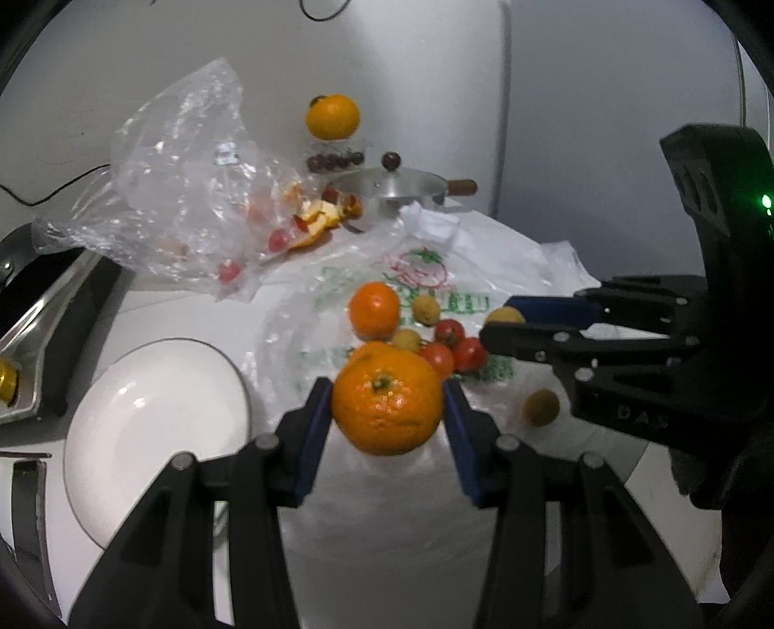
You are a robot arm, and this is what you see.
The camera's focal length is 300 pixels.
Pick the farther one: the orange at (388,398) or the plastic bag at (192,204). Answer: The plastic bag.
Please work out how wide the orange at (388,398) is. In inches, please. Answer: 1.7 in.
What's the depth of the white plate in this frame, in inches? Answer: 7.2 in.
